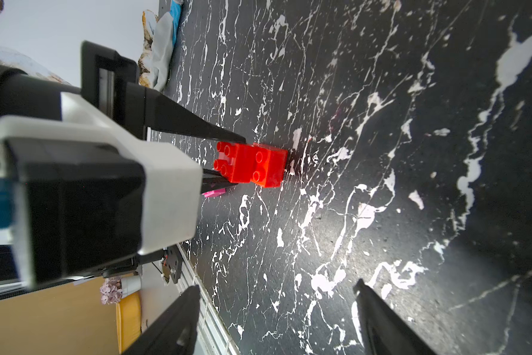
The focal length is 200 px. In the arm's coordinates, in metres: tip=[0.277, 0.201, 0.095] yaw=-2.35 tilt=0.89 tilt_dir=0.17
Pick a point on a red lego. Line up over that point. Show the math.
Red lego: pixel (254, 162)
Spot straight below the gripper: (359, 253)
Offset right in the image ≈ -0.072 m
Offset up in the image ≈ 0.067 m
Image right, in the arm's axes = (cos(yaw), sin(yaw)) = (cos(-2.35), sin(-2.35)) = (-0.703, -0.711)
Image up, in the arm's axes = (-sin(yaw), cos(yaw)) = (0.711, -0.703)
Move = offset right × image right + offset up × image up = -0.072 × (-0.703, -0.711) + 0.067 × (0.711, -0.703) = (0.098, 0.004) m
Goal = tip + move = (0.277, 0.201) + (0.098, 0.004) = (0.375, 0.205) m
Distance to move = √(0.098² + 0.004²) = 0.098 m
Lined up before moving (within 0.02 m)? 0.098 ≥ 0.02, so no
